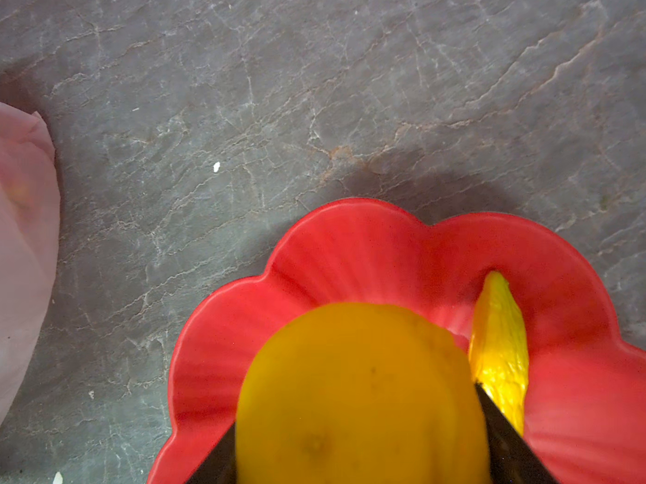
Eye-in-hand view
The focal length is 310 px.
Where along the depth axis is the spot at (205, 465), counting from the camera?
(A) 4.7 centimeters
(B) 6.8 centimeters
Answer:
B
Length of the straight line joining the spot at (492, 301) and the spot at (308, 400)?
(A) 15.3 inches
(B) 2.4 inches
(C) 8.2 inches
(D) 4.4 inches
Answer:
D
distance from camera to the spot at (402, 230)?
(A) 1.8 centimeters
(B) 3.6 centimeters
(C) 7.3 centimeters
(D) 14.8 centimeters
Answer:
D
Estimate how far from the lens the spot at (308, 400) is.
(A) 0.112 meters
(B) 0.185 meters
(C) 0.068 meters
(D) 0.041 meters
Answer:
C
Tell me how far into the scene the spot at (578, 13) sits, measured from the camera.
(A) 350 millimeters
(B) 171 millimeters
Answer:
B
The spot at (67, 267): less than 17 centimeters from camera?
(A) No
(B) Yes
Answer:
A
